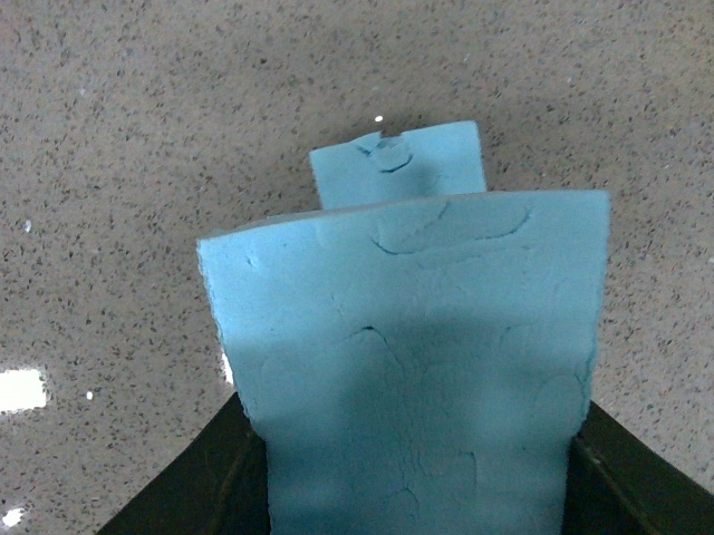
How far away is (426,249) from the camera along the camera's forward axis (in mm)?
64

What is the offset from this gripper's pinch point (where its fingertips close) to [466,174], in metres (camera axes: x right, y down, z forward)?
(0.030, -0.055, 0.062)

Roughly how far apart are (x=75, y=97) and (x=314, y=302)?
210 millimetres

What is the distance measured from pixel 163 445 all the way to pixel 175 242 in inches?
3.97

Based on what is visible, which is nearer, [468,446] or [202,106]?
[468,446]

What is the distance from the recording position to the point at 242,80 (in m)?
0.212

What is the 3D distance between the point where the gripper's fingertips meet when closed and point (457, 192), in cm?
8.3

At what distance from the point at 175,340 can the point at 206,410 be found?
3.8 cm

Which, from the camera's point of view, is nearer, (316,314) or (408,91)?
(316,314)

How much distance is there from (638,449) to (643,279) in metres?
0.187

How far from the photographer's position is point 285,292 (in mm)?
65

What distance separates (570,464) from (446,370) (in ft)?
0.085

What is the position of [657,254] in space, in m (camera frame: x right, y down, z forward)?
(0.153, -0.010, 0.224)

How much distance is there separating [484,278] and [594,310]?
0.057ft

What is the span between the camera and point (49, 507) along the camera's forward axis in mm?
219

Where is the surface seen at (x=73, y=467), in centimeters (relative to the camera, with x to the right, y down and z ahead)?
(-14.0, 9.6, 21.8)

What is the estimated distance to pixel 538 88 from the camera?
217mm

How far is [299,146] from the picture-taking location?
215 millimetres

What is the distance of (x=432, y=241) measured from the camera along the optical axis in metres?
0.064

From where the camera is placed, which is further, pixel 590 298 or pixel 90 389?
pixel 90 389

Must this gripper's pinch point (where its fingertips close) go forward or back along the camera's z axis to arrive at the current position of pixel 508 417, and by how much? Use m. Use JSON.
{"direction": "back", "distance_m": 0.033}

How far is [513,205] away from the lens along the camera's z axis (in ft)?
0.208

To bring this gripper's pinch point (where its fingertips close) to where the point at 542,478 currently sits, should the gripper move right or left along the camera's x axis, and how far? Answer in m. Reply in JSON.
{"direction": "right", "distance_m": 0.021}

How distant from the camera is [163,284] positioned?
8.47 inches

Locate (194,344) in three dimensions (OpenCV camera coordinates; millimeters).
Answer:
(-79, 35, 217)
